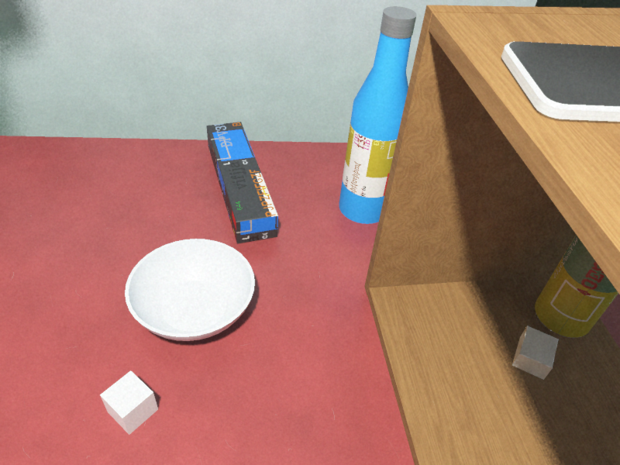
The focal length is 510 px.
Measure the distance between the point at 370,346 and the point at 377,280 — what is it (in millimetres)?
66

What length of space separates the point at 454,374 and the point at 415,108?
0.763 feet

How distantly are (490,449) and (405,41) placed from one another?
0.35 m

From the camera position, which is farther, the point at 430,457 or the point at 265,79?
the point at 265,79

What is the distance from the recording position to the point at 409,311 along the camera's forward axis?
0.49m

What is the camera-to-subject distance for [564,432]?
414 mm

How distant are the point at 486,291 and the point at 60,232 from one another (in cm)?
45.4

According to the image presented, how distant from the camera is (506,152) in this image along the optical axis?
1.350ft

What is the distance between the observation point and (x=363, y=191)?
1.847 feet

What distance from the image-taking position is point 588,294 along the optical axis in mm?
437

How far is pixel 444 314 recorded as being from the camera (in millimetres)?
493

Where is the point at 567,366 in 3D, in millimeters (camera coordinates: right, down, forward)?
(232, 121, 460)

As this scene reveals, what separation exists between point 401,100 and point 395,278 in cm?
17.4

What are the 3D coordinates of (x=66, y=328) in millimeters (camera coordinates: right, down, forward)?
(-223, 88, 466)

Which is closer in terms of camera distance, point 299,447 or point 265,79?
point 299,447

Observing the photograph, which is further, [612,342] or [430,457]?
[612,342]

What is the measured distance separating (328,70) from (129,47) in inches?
12.35

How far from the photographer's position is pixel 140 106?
0.85m

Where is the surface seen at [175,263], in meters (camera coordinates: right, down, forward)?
(-0.134, 0.031, 0.508)

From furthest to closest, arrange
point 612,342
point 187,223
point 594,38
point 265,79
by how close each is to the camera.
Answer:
point 265,79 > point 187,223 > point 612,342 > point 594,38

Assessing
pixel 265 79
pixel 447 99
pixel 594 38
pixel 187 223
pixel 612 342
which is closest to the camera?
pixel 594 38

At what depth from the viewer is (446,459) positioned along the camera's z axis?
393 mm

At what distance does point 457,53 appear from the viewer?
290 millimetres
